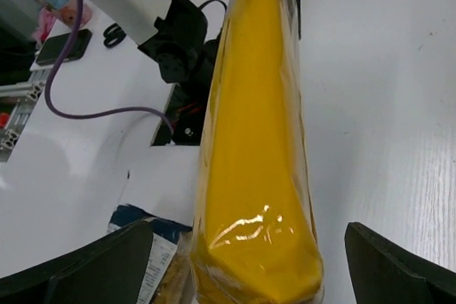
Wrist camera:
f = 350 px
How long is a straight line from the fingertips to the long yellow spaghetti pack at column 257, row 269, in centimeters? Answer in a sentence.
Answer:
Distance from the claw tips to the long yellow spaghetti pack at column 257, row 269 is estimated at 6.1 cm.
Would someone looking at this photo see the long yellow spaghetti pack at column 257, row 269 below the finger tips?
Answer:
Yes.
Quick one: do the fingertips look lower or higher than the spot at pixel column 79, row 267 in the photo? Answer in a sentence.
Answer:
The fingertips are higher in the photo.
